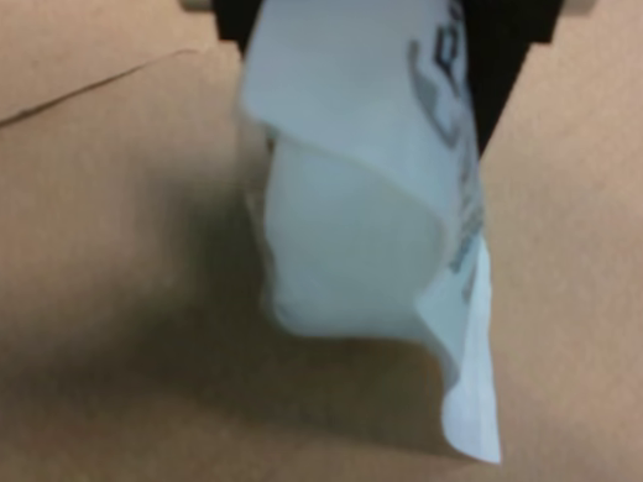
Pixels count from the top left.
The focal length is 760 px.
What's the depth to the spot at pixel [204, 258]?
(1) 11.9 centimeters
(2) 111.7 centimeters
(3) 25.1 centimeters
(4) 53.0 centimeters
1
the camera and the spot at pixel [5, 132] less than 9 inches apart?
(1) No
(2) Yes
2
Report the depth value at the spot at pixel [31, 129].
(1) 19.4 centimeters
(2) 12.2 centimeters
2
